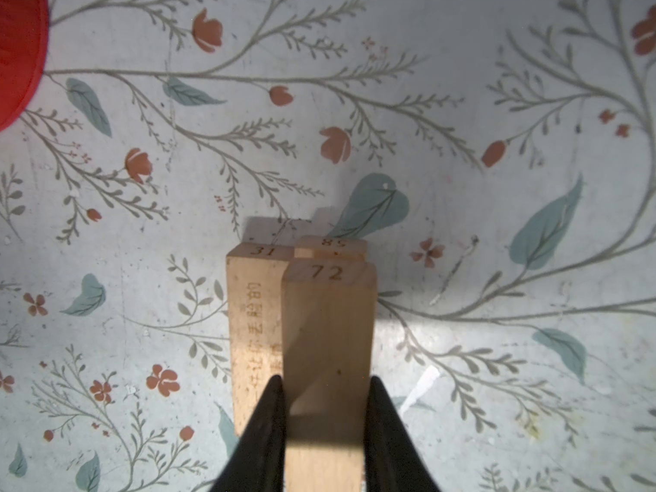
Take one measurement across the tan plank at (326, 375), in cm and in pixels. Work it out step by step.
True size ~ 2.3 cm
Opposite edges: (284, 375), (369, 375)
Size in the image = 369 - 284 = 85 px
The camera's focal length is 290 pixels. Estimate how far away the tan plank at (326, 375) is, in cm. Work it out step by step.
Depth = focal length * true size / size in the image = 290 * 2.3 / 85 = 7.8 cm
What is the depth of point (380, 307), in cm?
11.5
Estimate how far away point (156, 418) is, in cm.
14.5
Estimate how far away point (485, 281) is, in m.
0.11
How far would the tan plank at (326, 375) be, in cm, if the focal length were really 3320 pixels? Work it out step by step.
Depth = focal length * true size / size in the image = 3320 * 2.3 / 85 = 89.8 cm
